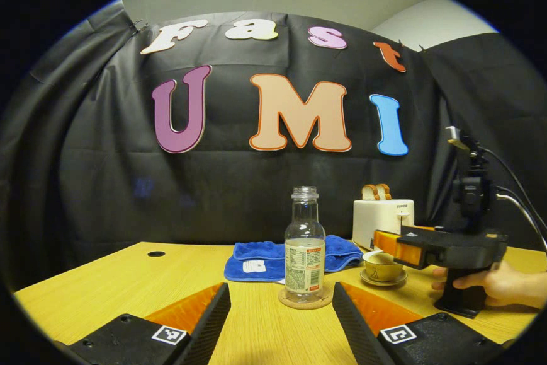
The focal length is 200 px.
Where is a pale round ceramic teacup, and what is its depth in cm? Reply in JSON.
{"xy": [384, 270], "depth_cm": 28.7}
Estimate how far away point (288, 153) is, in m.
0.603
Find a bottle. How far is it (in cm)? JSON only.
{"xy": [305, 246], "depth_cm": 26.5}
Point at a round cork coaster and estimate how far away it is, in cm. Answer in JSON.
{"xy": [325, 300], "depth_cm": 27.7}
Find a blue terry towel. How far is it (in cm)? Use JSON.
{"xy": [255, 263], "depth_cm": 43.6}
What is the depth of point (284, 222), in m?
0.639
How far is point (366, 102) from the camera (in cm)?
63.9
